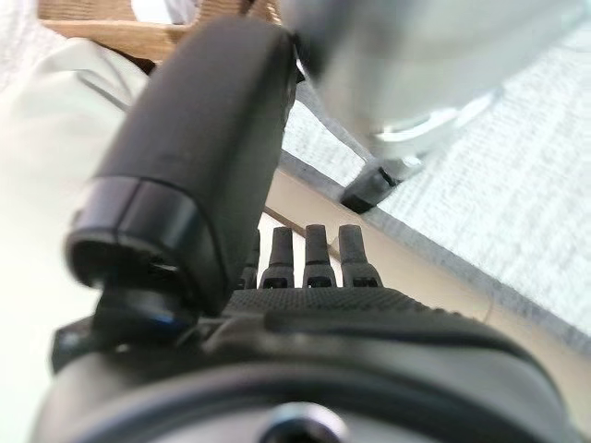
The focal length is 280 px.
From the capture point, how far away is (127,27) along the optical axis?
0.481 m

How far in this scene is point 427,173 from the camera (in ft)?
1.971

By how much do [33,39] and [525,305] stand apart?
1519 mm

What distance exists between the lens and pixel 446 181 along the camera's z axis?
1.948 ft

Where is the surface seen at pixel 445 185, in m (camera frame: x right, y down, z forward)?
(0.363, -0.073, 0.595)

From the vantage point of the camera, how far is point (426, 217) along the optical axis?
2.009 feet

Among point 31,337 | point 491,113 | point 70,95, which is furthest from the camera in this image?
point 491,113

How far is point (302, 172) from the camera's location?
0.699 meters

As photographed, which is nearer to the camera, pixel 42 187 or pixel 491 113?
pixel 42 187

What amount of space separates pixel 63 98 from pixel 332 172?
1.737 feet

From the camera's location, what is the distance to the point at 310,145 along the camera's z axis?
0.689 metres

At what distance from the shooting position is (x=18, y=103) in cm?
38.1

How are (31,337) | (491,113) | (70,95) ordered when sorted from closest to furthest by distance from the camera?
(31,337) → (70,95) → (491,113)

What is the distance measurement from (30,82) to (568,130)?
92.5cm

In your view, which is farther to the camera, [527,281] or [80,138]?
[527,281]

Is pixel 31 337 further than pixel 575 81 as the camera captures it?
No

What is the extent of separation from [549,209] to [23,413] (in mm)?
873

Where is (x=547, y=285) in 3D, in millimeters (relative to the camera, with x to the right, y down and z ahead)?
(553, 134, 563)

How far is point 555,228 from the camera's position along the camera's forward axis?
54.9cm

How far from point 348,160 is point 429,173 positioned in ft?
0.572

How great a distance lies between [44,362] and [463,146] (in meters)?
0.746

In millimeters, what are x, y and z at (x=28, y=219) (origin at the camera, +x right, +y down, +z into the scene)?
(-270, 0, 307)

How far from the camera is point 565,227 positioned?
0.544 metres
